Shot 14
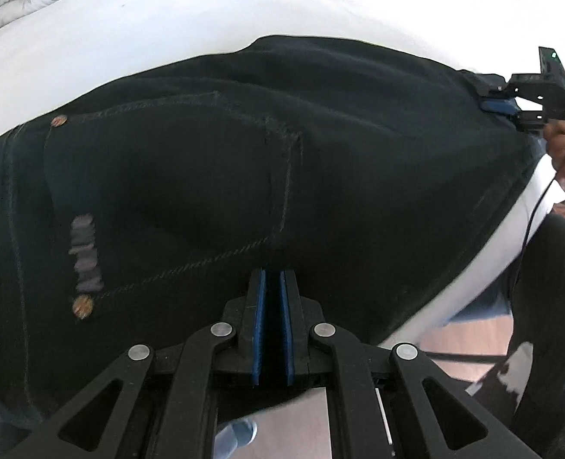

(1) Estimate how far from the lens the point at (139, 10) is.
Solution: 32.0 cm
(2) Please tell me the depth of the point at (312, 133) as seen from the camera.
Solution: 14.0 cm
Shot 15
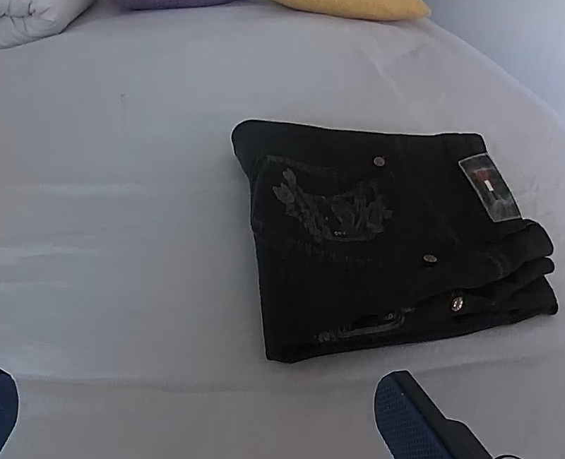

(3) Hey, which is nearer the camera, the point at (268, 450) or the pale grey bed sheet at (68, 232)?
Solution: the point at (268, 450)
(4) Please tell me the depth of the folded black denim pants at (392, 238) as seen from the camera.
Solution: 31.2 cm
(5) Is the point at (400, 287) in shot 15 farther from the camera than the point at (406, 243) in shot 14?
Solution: yes
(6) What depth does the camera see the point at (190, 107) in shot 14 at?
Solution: 13.6 cm
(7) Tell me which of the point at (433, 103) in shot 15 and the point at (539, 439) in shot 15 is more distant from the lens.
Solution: the point at (433, 103) in shot 15
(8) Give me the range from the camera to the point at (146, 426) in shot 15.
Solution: 20.8 cm
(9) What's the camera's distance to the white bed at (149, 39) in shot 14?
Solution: 26.9 cm
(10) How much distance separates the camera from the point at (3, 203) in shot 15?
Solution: 34.7 cm
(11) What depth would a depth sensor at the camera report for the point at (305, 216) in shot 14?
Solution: 13.3 cm
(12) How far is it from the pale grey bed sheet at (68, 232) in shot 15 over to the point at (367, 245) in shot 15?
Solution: 23.4 cm
